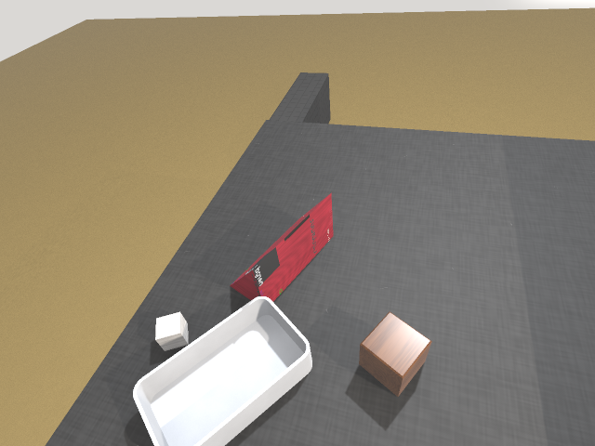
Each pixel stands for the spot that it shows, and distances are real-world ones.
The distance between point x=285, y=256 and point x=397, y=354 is 140 mm.
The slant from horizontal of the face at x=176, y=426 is 0°.
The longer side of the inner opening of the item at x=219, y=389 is 133 mm.
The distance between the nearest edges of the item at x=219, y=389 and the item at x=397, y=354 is 42 mm.
